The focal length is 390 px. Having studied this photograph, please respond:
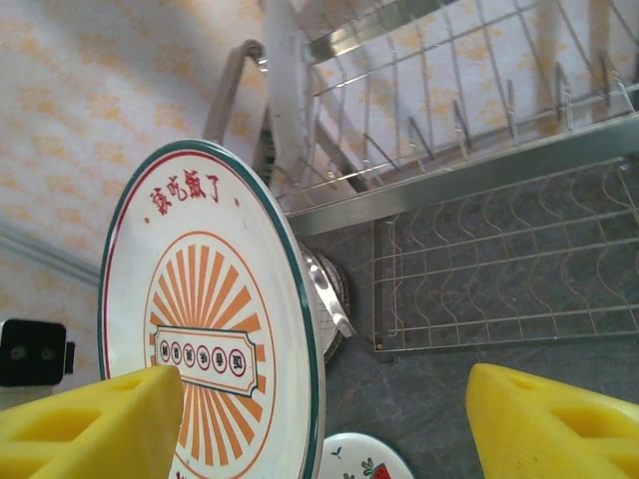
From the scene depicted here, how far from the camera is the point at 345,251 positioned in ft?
2.400

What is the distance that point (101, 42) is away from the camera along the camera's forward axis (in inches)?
19.34

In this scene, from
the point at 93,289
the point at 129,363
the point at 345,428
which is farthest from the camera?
the point at 93,289

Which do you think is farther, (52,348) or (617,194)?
(617,194)

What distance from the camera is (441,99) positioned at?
0.572 meters

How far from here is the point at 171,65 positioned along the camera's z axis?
520 millimetres

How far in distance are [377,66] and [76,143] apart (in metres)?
0.489

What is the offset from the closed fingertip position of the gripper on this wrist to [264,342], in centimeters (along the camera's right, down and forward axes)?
(-2.3, 0.6, 5.7)

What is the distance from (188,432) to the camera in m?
0.186

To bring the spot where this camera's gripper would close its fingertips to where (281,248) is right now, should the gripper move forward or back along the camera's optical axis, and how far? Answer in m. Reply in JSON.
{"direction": "forward", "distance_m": 0.035}

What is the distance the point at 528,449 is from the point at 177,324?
0.565ft

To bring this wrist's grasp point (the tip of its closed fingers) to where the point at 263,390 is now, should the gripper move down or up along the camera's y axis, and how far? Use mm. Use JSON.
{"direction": "down", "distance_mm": 25}

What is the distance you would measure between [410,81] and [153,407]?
0.557 meters

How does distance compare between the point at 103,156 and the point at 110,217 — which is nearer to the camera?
the point at 103,156

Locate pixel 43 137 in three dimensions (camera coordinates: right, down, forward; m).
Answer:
(-0.444, -0.157, 0.612)

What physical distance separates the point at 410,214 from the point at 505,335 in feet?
0.802

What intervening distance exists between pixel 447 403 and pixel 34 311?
823 millimetres

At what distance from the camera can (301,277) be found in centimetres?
12.0

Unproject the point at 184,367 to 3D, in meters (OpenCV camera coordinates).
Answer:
(-0.070, 0.066, 0.194)

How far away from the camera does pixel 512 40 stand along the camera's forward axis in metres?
0.502

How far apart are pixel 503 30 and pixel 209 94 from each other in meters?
0.403

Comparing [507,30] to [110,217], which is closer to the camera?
[507,30]

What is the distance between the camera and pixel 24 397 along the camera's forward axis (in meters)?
0.233

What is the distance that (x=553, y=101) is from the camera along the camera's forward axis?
57.8cm

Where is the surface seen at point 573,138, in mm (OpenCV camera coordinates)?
(141, -55, 219)

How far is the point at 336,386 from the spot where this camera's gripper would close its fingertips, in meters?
0.553

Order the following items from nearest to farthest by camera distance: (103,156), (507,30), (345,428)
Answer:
(507,30), (345,428), (103,156)
